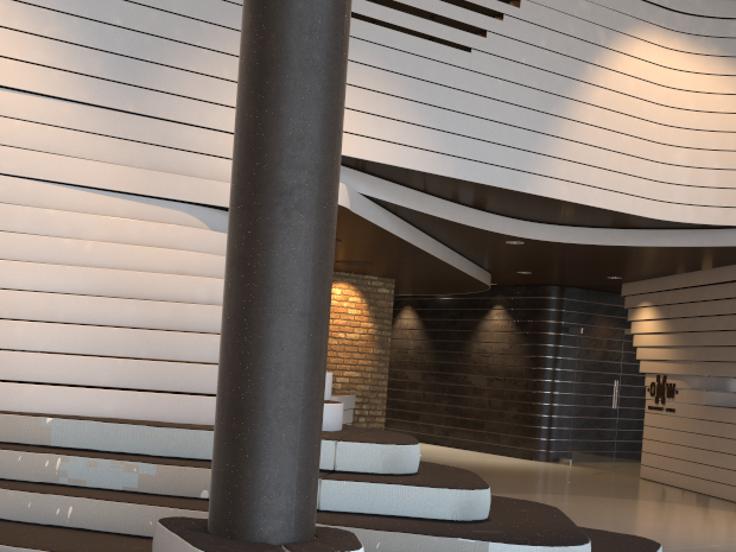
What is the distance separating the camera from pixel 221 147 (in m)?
7.42

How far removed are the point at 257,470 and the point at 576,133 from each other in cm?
692

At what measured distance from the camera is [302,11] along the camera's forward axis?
11.6ft

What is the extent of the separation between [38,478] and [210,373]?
1.17m

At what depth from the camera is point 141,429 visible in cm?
558

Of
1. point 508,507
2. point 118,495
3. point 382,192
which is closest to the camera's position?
point 118,495

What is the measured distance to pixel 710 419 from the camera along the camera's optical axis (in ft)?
42.8

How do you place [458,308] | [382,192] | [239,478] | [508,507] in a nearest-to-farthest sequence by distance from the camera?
1. [239,478]
2. [508,507]
3. [382,192]
4. [458,308]

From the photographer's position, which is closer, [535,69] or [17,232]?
[17,232]

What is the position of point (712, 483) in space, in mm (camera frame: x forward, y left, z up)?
(12821, -4135, -2509)

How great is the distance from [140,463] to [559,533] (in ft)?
7.12

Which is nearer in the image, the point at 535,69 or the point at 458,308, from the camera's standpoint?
the point at 535,69

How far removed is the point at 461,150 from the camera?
8832 mm

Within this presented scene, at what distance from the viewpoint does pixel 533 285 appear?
16.7 metres

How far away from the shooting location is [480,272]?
46.5 ft

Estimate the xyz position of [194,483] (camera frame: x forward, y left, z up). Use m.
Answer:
(5.32, 0.90, -1.08)

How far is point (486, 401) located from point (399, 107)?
9.36 metres

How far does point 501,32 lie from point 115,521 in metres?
5.71

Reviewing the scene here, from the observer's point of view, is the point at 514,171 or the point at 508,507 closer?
the point at 508,507

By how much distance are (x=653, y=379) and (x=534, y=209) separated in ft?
17.2

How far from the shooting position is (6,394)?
5.81m

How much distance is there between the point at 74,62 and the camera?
6.75 meters

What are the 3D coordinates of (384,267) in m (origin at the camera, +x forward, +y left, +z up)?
(13.23, -0.19, 0.10)
